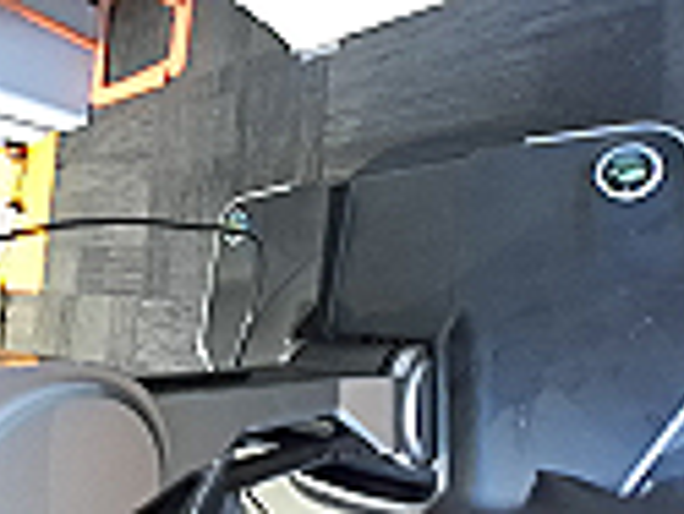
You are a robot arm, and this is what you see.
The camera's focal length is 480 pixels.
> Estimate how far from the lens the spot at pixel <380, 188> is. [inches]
The spot at pixel <380, 188> sits about 29.2 inches away.
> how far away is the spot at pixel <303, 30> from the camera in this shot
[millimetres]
I'd estimate 1104 millimetres.
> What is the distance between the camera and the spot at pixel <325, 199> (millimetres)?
About 733 millimetres from the camera.
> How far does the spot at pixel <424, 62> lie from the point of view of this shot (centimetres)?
Roughly 97.7 centimetres from the viewpoint.
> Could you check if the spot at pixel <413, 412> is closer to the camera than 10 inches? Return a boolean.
False
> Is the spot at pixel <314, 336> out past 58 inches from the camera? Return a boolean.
False
